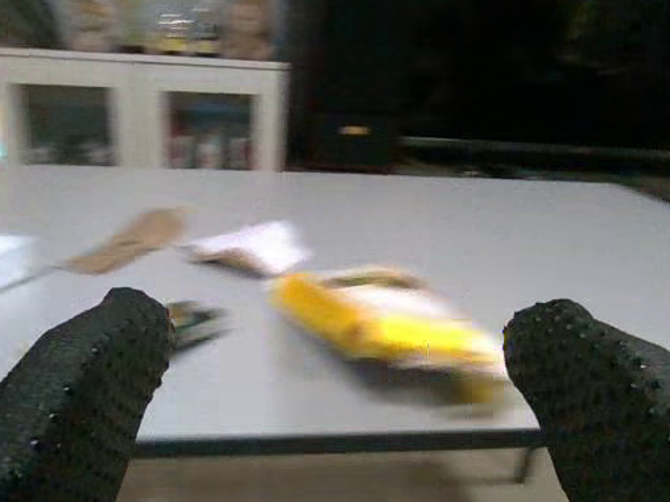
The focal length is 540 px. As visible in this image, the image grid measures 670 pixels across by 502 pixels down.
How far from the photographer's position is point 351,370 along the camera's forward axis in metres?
0.359

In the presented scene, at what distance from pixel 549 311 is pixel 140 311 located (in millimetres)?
70

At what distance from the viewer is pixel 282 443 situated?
0.292m

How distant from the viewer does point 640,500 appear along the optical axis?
0.070 m

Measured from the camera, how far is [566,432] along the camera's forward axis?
86 millimetres

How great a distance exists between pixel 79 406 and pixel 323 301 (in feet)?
0.987

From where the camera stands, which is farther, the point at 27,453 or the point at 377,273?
the point at 377,273

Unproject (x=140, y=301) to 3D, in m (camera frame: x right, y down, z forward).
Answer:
(-0.034, 0.009, 0.091)

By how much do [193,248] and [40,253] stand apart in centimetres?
14.9

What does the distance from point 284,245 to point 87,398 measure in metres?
0.471

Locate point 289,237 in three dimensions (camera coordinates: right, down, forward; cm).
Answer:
(-4.8, -1.4, 55.6)

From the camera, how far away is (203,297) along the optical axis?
0.450 meters

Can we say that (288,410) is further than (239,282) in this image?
No

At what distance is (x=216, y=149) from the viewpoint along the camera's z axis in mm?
1323

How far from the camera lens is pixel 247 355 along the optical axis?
0.369 metres

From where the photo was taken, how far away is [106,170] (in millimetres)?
882

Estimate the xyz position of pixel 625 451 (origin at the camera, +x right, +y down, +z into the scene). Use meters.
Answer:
(0.039, 0.027, 0.073)

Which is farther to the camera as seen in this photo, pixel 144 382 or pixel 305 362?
pixel 305 362

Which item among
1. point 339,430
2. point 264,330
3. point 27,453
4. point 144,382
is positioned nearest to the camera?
point 27,453

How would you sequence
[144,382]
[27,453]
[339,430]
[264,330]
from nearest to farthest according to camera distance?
[27,453], [144,382], [339,430], [264,330]

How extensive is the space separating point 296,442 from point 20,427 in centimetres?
25.3

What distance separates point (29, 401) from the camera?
6.1 centimetres

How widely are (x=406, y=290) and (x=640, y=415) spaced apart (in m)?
0.331
